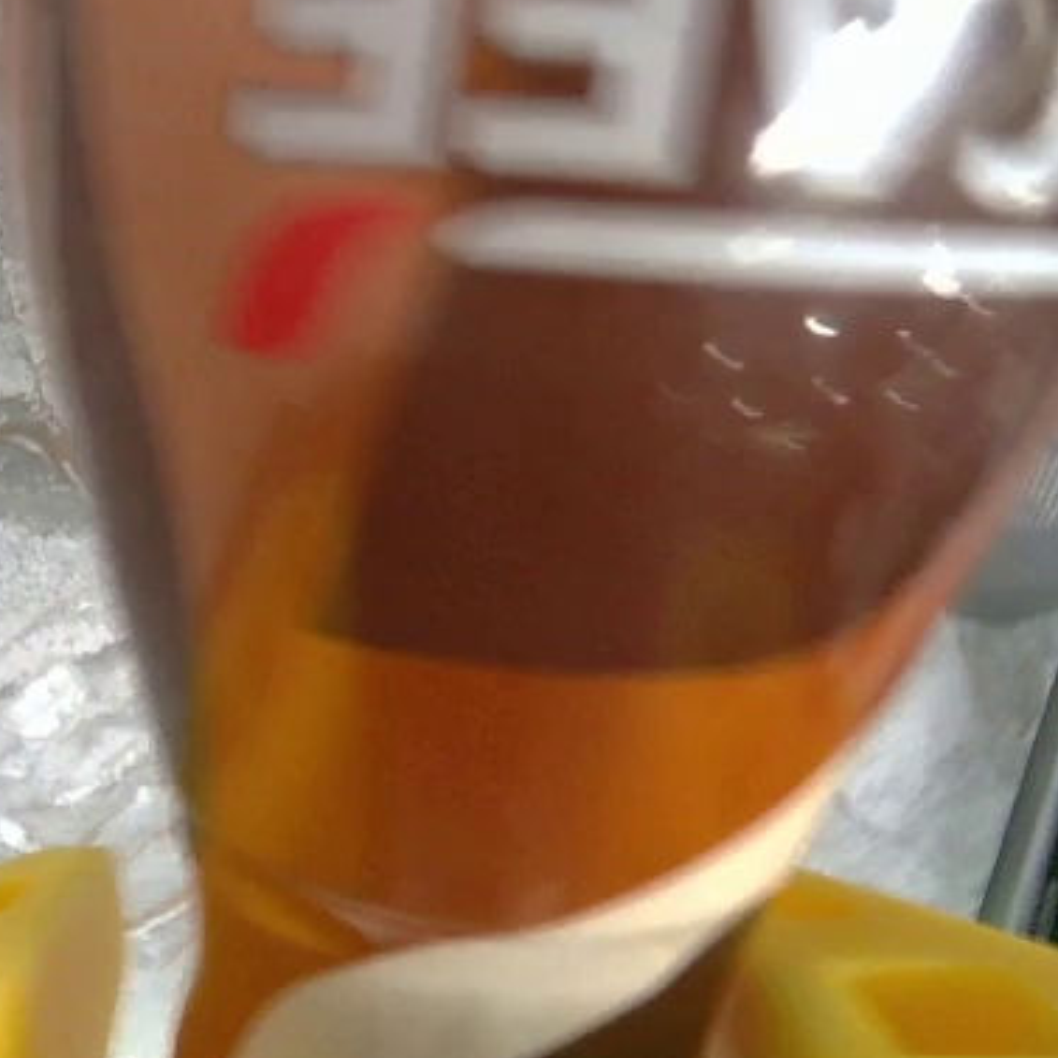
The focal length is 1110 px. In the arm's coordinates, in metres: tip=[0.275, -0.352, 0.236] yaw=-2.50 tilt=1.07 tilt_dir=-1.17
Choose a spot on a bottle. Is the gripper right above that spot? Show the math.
Bottle: at (590, 520)
Going straight down, the gripper lands at: (391, 909)
Offset right in the image ≈ -0.012 m (measured in the arm's xy plane; from this camera angle, the point appears right of the landing spot)
Offset up in the image ≈ 0.006 m
Image right, in the arm's axes = (cos(yaw), sin(yaw)) = (cos(-2.50), sin(-2.50)) = (-0.801, -0.598)
Image up, in the arm's axes = (-sin(yaw), cos(yaw)) = (0.598, -0.801)
Move = offset right × image right + offset up × image up = -0.012 × (-0.801, -0.598) + 0.006 × (0.598, -0.801) = (0.013, 0.002) m
Target = tip + move = (0.275, -0.352) + (0.013, 0.002) = (0.288, -0.350) m
Distance to move = √(0.013² + 0.002²) = 0.013 m
Lined up (within 0.02 m)? 0.013 < 0.02, so yes
